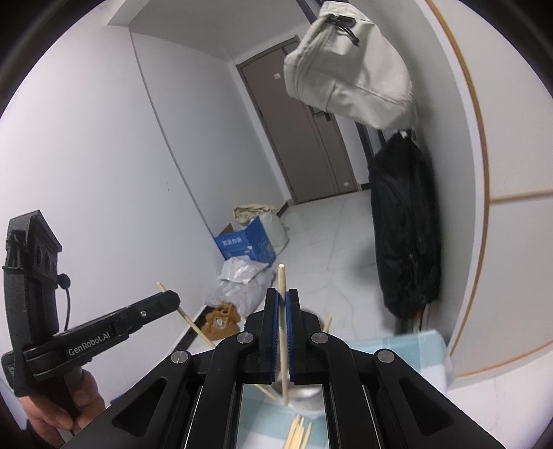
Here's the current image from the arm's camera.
What's the depth to the spot at pixel (175, 230)?
Answer: 1.215 m
Camera-to-spot at pixel (254, 333) range?
Answer: 0.081 m
Which one's further back, the spot at pixel (140, 295) or the spot at pixel (199, 64)?
Answer: the spot at pixel (199, 64)
distance from the spot at pixel (254, 333) to the spot at pixel (199, 64)?
Answer: 2.439 m
depth of the spot at pixel (378, 117)
Answer: 0.275 m
